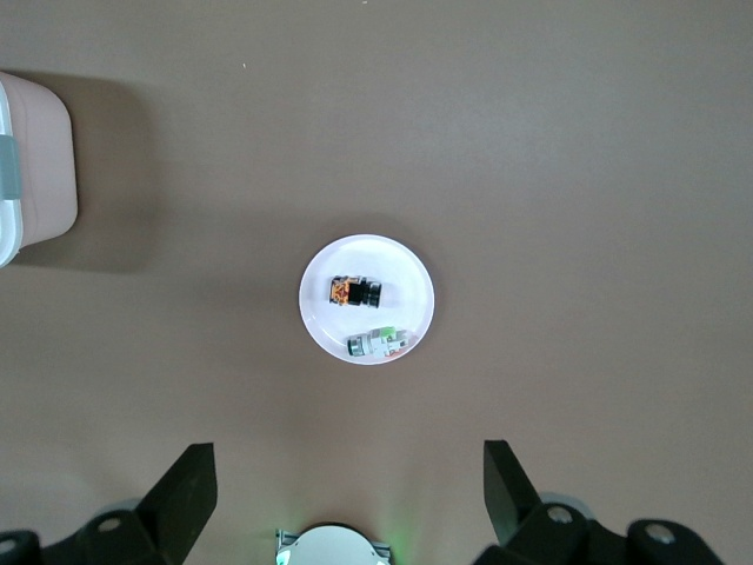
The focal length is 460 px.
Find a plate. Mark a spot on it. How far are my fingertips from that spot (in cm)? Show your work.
Where the fingertips would meet: pixel (349, 450), depth ≈ 16.4 cm
Plate: pixel (374, 258), depth ≈ 61.6 cm
Ahead = object depth − fingertip depth = 61.6 − 16.4 = 45.2 cm
Right of the fingertips ≈ 0.5 cm
Down from the fingertips ≈ -9.5 cm
Straight-line distance = √(ahead² + right² + down²) = √(45.2² + 0.5² + (-9.5)²) = 46.2 cm
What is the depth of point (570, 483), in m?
0.69
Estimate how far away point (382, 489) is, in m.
0.71
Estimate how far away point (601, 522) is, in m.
0.71
